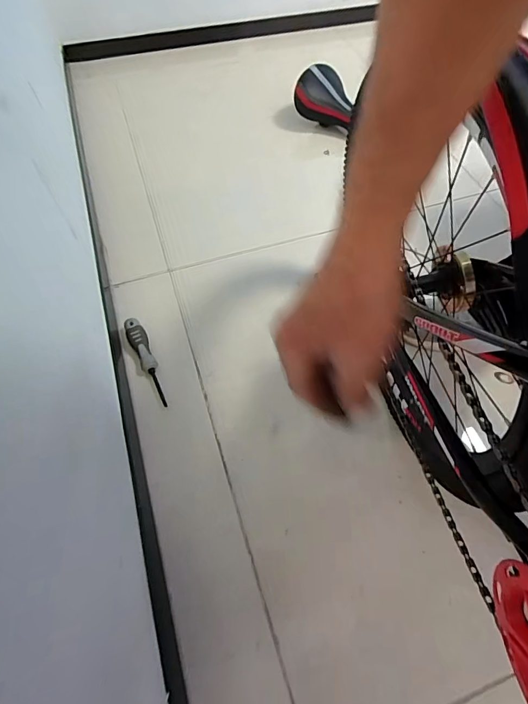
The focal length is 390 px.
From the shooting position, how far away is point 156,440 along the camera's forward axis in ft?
2.121

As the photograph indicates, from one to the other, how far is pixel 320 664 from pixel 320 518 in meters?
0.173

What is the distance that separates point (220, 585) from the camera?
55.9 cm

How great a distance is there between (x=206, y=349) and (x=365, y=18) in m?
1.475

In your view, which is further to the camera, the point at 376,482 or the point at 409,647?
the point at 376,482

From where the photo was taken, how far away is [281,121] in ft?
3.577

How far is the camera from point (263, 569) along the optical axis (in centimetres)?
57.4

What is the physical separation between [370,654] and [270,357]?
1.486 ft

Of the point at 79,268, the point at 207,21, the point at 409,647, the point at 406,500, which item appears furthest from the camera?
the point at 79,268

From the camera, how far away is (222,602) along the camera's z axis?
54.7 centimetres

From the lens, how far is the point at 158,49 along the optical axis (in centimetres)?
129.5

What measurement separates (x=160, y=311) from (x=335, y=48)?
4.202ft

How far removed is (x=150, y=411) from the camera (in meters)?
0.670

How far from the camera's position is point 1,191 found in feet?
5.314

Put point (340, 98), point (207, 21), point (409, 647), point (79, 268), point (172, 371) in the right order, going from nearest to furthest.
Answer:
1. point (409, 647)
2. point (172, 371)
3. point (340, 98)
4. point (207, 21)
5. point (79, 268)

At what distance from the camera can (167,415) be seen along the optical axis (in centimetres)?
66.9

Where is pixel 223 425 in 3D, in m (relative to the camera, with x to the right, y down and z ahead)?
(-0.068, 0.124, 0.671)

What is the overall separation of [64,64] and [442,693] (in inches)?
69.24

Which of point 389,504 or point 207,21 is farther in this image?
point 207,21

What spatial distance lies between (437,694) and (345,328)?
53.8 cm

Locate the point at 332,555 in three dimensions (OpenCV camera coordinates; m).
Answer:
(0.101, 0.298, 0.582)

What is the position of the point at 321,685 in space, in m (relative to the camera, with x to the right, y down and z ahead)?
(0.072, 0.415, 0.501)

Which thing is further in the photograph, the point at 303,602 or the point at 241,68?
the point at 241,68
